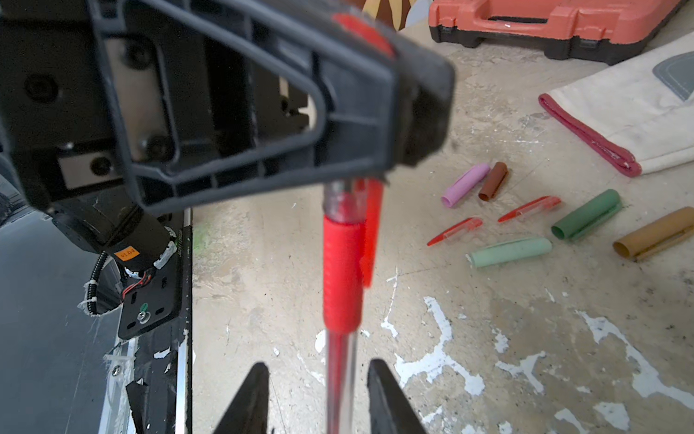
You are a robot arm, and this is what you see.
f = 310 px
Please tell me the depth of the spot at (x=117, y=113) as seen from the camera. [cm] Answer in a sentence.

It's about 7.3 centimeters away.

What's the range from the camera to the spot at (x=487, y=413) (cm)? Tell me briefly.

Depth: 22.0 centimeters.

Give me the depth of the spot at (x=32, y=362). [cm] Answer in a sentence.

The spot at (x=32, y=362) sits about 33.6 centimeters away.

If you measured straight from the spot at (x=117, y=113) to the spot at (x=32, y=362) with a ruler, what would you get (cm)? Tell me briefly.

Best guess: 44.8 centimeters.

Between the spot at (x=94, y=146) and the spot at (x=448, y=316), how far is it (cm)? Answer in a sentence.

The distance is about 25.2 centimeters.

